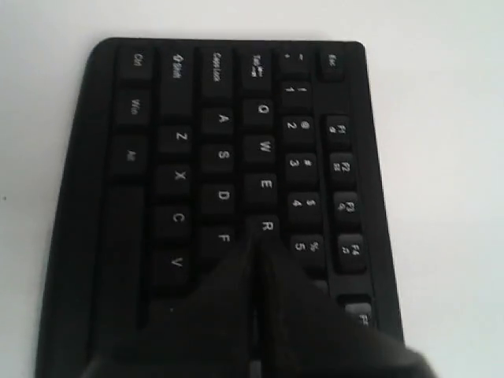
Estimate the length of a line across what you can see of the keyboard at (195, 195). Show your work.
True size ≈ 14.5 cm
Edges: (57, 211), (379, 174)
Size in the image = √((379 - 57)² + (211 - 174)²) = 324 px
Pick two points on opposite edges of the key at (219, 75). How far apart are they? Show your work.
True size ≈ 1.5 cm
Edges: (201, 75), (232, 75)
Size in the image = 232 - 201 = 31 px
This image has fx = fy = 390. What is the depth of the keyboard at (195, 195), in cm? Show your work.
Distance from the camera = focal length · true size / size in the image = 390 · 14.5 / 324 = 17.5 cm
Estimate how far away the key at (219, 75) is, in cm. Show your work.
Distance from the camera = focal length · true size / size in the image = 390 · 1.5 / 31 = 18.9 cm
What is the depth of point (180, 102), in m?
0.181
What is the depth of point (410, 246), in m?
0.193
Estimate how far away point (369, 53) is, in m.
0.225
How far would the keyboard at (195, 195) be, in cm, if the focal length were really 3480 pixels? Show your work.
Distance from the camera = focal length · true size / size in the image = 3480 · 14.5 / 324 = 155.7 cm
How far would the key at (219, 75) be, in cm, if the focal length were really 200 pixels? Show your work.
Distance from the camera = focal length · true size / size in the image = 200 · 1.5 / 31 = 9.7 cm
